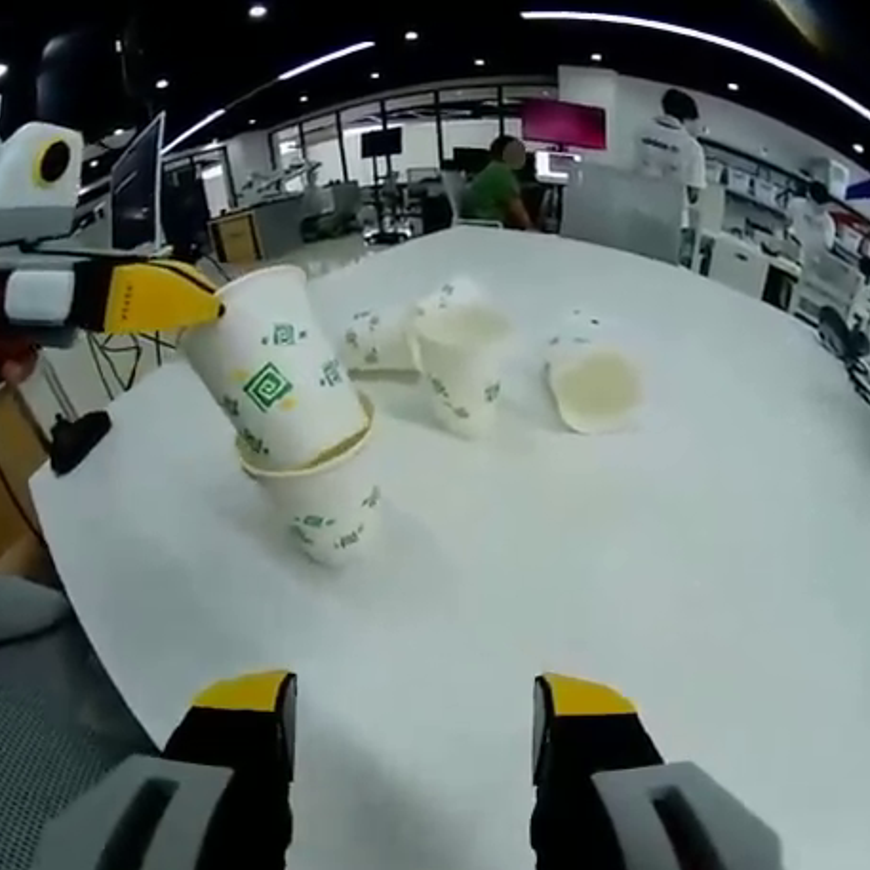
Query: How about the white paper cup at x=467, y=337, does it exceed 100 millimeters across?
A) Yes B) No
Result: B
